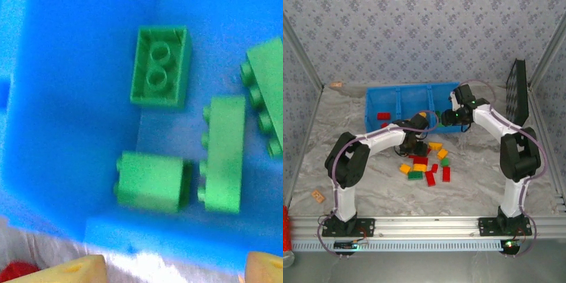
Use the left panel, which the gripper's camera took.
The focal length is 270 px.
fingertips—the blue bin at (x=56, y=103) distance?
81 mm
